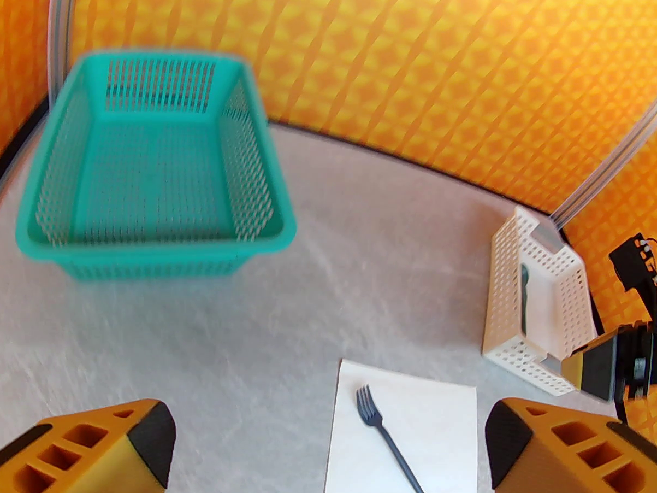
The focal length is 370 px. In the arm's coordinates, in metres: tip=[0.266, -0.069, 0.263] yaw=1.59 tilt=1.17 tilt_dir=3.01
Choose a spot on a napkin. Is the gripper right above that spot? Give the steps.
Napkin: at (428, 417)
Going straight down, the gripper lands at: (206, 455)
Offset right in the picture ~ 0.246 m
Offset up in the picture ~ 0.047 m
Picture right, in the arm's axes = (cos(yaw), sin(yaw)) = (cos(1.59), sin(1.59)) = (-0.019, 1.000)
Picture up, in the arm's axes = (-sin(yaw), cos(yaw)) = (-1.000, -0.019)
Move = offset right * picture right + offset up * picture up = 0.246 * (-0.019, 1.000) + 0.047 * (-1.000, -0.019) = (-0.052, 0.245) m
Target = tip + move = (0.266, -0.069) + (-0.052, 0.245) = (0.214, 0.176) m
Distance to move = sqrt((-0.052)**2 + 0.245**2) = 0.250 m
Lined up (within 0.02 m)? 0.250 >= 0.02, so no
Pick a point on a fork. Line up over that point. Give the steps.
Fork: at (368, 411)
Going straight down, the gripper lands at: (206, 455)
Offset right in the picture ~ 0.163 m
Offset up in the picture ~ 0.056 m
Picture right, in the arm's axes = (cos(yaw), sin(yaw)) = (cos(1.59), sin(1.59)) = (-0.019, 1.000)
Picture up, in the arm's axes = (-sin(yaw), cos(yaw)) = (-1.000, -0.019)
Move = offset right * picture right + offset up * picture up = 0.163 * (-0.019, 1.000) + 0.056 * (-1.000, -0.019) = (-0.059, 0.162) m
Target = tip + move = (0.266, -0.069) + (-0.059, 0.162) = (0.207, 0.093) m
Distance to move = sqrt((-0.059)**2 + 0.162**2) = 0.172 m
Already lined up (within 0.02 m)? 0.172 >= 0.02, so no
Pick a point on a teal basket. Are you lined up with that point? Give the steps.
Teal basket: at (157, 174)
Going straight down, the gripper lands at: (206, 455)
Offset right in the picture ~ -0.112 m
Offset up in the picture ~ 0.320 m
Picture right, in the arm's axes = (cos(yaw), sin(yaw)) = (cos(1.59), sin(1.59)) = (-0.019, 1.000)
Picture up, in the arm's axes = (-sin(yaw), cos(yaw)) = (-1.000, -0.019)
Move = offset right * picture right + offset up * picture up = -0.112 * (-0.019, 1.000) + 0.320 * (-1.000, -0.019) = (-0.318, -0.118) m
Target = tip + move = (0.266, -0.069) + (-0.318, -0.118) = (-0.052, -0.187) m
Distance to move = sqrt((-0.318)**2 + (-0.118)**2) = 0.339 m
Lined up (within 0.02 m)? 0.339 >= 0.02, so no
